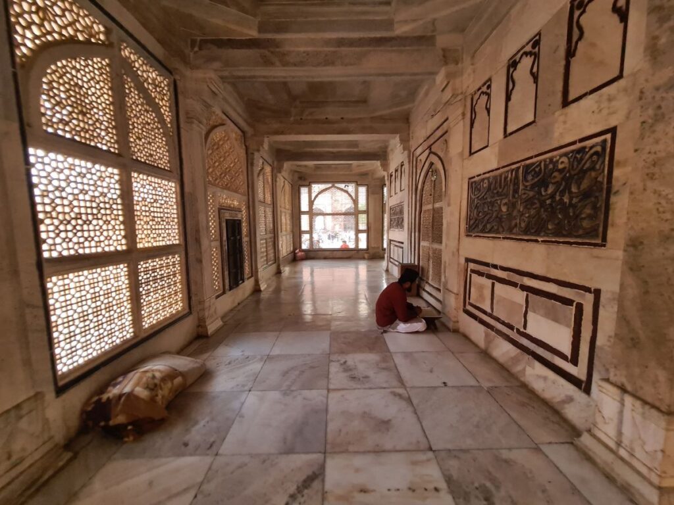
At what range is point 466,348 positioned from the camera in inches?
115

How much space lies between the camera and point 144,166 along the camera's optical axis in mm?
2506

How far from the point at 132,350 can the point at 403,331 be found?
9.27 feet

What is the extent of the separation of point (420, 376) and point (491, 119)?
257 cm

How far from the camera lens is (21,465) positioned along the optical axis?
1.41 m

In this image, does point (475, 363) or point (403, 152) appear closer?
point (475, 363)

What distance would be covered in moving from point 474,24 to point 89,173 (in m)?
3.87

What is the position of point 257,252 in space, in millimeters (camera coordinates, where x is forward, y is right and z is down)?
(5715, -1710, -7)

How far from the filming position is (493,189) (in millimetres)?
2639

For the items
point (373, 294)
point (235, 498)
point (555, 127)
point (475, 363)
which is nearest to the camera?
point (235, 498)

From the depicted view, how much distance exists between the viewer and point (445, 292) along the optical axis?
3670 millimetres

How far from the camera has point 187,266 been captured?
3178 millimetres

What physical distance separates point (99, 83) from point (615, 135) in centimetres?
353

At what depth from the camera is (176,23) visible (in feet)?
9.30

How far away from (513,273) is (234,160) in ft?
14.9

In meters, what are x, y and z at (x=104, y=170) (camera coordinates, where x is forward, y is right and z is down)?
(2.10, -1.83, -0.64)

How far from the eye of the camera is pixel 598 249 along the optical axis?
5.33ft

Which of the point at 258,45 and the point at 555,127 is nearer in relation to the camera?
the point at 555,127

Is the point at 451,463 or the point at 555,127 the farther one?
the point at 555,127

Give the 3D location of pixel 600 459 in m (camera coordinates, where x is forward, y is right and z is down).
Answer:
(1.46, 1.44, 1.13)

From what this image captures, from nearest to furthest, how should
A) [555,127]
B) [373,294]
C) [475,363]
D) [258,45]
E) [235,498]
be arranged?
[235,498] < [555,127] < [475,363] < [258,45] < [373,294]

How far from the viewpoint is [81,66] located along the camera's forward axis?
192 centimetres

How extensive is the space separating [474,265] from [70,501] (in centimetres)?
349
